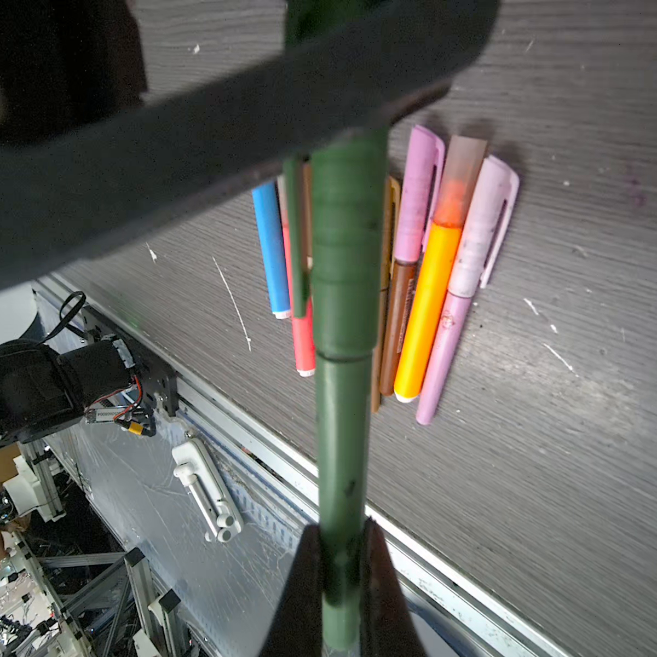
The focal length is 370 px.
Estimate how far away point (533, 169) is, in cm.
15.5
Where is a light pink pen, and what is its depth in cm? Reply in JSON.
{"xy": [493, 201], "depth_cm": 15.8}
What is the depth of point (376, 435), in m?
0.257
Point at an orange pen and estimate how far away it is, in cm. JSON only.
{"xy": [467, 149], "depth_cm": 15.6}
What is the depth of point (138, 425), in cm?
43.5
